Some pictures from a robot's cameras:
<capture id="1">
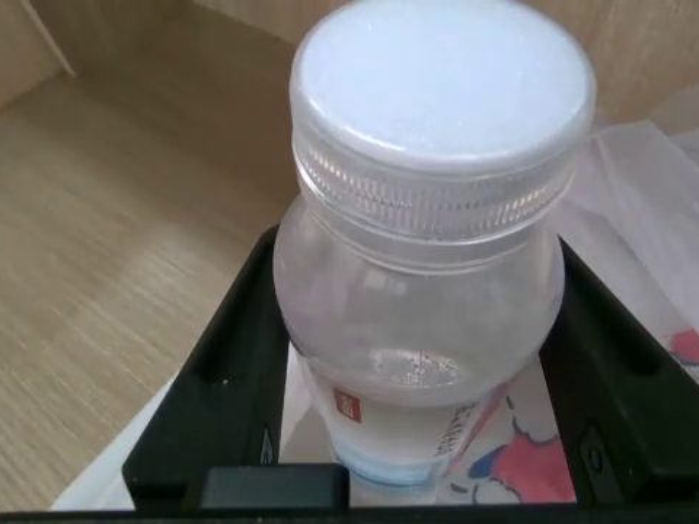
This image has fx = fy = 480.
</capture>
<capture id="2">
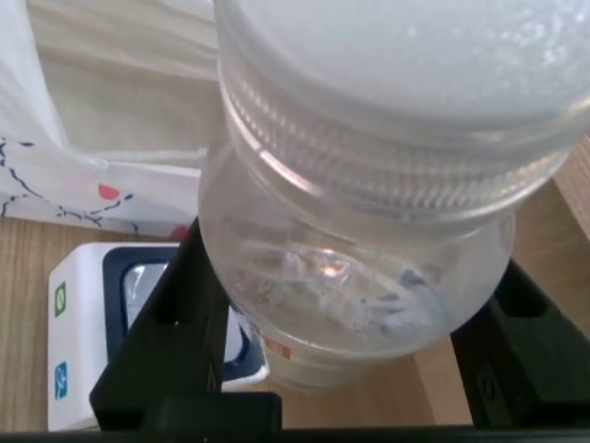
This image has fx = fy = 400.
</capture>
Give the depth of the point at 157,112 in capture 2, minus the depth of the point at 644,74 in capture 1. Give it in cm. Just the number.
11.6
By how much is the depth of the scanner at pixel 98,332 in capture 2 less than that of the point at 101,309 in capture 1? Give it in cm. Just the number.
8.6
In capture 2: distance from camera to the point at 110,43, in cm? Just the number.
33.7
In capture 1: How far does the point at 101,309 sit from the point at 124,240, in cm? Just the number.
5.0
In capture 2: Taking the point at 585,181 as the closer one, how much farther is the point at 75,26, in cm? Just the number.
8.2
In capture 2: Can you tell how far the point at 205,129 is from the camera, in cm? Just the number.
41.0
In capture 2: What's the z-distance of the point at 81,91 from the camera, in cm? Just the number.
33.9
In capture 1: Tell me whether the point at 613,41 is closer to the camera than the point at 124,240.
yes
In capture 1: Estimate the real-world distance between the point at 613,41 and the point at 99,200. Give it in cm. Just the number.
34.4
